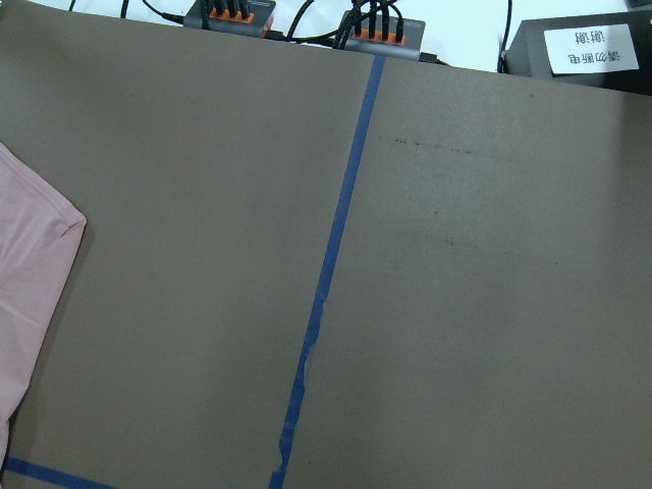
Compute the depth difference, the spot at [96, 88] minus the spot at [577, 344]. Round it.
9cm.
Estimate the camera's range to the spot at [408, 56]. Round it.
50cm.
Distance of the spot at [200, 426] from the lens? Round it.
36cm.
I want to know how far the spot at [546, 431] is from the camera. Round it.
34cm.
Compute the norm of the vector from the spot at [96, 88] to the spot at [546, 431]. Round it.
48cm.
